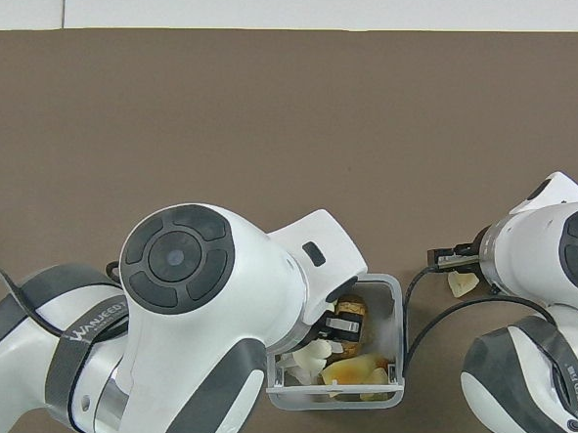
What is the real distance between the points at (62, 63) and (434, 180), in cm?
51.8
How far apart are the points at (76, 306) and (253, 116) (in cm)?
52.0
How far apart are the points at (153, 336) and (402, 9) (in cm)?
69.7
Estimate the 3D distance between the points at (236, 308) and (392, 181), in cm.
52.2
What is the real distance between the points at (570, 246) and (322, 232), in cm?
19.4
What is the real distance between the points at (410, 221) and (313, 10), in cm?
32.0
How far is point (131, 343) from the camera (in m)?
0.402
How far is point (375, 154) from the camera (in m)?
0.881
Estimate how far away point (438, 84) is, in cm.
88.7
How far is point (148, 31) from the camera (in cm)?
89.6
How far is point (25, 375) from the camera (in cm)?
43.4
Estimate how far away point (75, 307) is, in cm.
43.8
